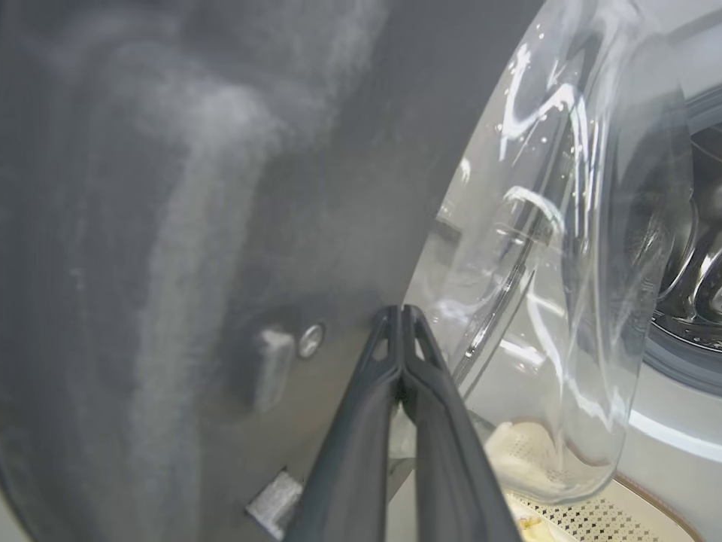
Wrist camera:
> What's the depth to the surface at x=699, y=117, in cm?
about 31.6 cm
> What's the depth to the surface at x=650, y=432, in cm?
about 42.8 cm
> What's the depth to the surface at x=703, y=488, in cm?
about 39.9 cm
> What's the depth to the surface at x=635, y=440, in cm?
about 44.0 cm
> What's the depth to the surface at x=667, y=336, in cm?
about 40.4 cm
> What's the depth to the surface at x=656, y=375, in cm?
about 41.6 cm
